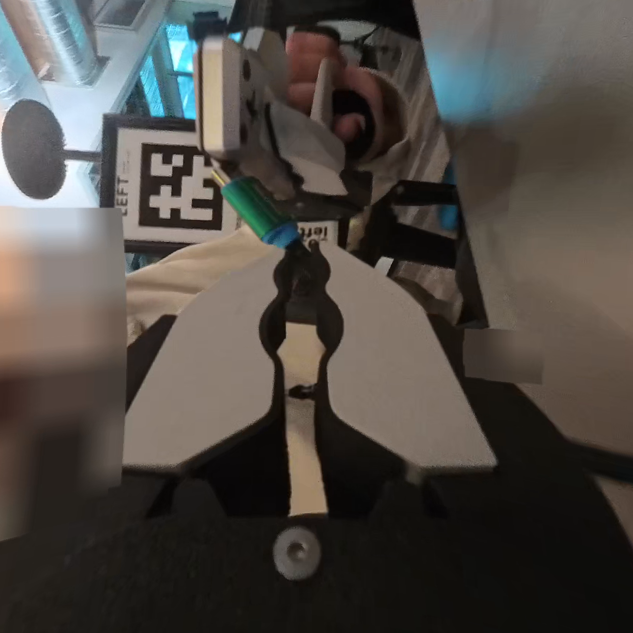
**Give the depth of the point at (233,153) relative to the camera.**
The point at (233,153) sits 13.8 cm from the camera.

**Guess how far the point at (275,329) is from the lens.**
The point at (275,329) appears at a camera distance of 9.6 cm.

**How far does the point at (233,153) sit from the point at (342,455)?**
A straight line from the point at (342,455) to the point at (233,153) would be 11.3 cm long.

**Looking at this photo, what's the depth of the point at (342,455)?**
The depth of the point at (342,455) is 7.2 cm.

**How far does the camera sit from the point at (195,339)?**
From where the picture was taken, the point at (195,339) is about 8.7 cm away.

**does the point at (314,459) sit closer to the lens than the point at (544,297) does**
no

